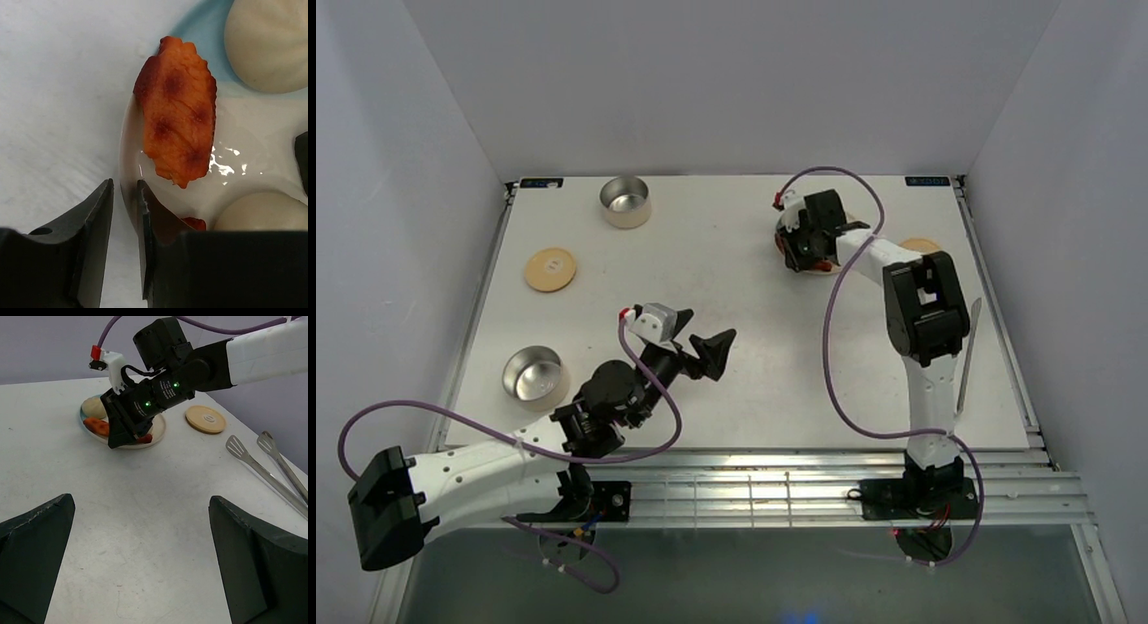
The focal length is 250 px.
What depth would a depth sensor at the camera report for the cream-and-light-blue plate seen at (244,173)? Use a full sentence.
The cream-and-light-blue plate seen at (244,173) has a depth from the camera of 15.2 cm.
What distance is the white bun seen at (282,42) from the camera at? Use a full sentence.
From the viewpoint of this photo, the white bun seen at (282,42) is 11.0 cm away.
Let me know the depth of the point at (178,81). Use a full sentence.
The distance from the camera to the point at (178,81) is 12.3 cm.
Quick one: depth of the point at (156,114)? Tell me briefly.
The point at (156,114) sits 12.6 cm from the camera.
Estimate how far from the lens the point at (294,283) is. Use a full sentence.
Measured from the camera, the point at (294,283) is 3.1 cm away.
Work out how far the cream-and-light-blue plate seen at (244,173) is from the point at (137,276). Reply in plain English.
Straight-line distance, the cream-and-light-blue plate seen at (244,173) to the point at (137,276): 9.6 cm.
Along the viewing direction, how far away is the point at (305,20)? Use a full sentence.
From the look of it, the point at (305,20) is 10.7 cm from the camera.
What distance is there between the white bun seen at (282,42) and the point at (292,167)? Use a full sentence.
distance from the white bun seen at (282,42) to the point at (292,167) is roughly 7.3 cm
